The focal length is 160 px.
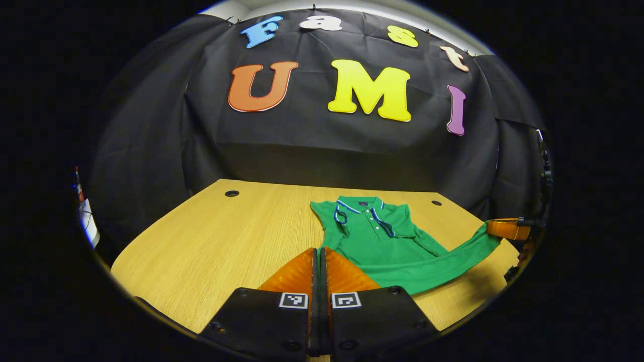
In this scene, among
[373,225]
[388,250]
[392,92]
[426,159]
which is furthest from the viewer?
[426,159]

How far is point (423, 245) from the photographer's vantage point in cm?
28.0

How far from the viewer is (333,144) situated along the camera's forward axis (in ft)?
1.847

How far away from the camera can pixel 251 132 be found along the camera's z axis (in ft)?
1.795

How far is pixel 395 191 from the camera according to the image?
2.087 feet

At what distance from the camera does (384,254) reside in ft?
0.884

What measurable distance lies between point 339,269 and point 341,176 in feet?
1.721

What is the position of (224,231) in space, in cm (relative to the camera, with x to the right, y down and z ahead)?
(-20.7, 11.1, 29.3)

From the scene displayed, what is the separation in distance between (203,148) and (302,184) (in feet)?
1.622

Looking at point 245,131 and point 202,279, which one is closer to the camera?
point 202,279

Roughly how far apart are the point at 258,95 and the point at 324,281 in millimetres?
690

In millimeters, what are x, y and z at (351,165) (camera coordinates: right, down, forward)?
(118, -90, 594)

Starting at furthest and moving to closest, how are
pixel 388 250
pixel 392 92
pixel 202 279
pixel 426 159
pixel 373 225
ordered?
pixel 426 159 > pixel 392 92 > pixel 373 225 > pixel 388 250 > pixel 202 279

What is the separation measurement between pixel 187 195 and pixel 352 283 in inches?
33.14

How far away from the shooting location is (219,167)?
1.985 feet

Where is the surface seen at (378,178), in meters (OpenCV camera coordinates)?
(0.234, -0.035, 0.620)

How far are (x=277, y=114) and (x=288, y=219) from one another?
433mm

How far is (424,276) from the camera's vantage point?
0.187 m

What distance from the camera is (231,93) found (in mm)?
497

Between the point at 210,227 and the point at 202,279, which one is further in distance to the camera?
the point at 210,227

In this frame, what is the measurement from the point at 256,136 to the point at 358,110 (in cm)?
40.0

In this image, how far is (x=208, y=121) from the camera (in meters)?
0.518

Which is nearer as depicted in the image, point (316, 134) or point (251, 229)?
point (251, 229)
